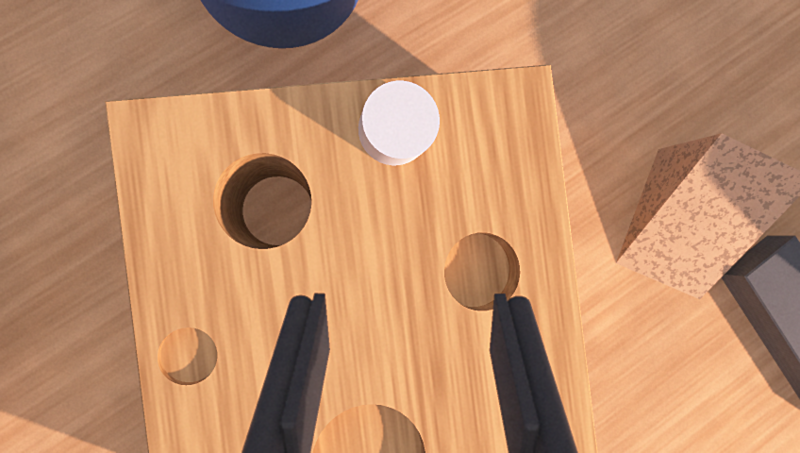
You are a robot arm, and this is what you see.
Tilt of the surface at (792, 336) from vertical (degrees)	89
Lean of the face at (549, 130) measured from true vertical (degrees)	90
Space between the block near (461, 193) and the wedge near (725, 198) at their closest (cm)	5
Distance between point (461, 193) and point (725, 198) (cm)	13
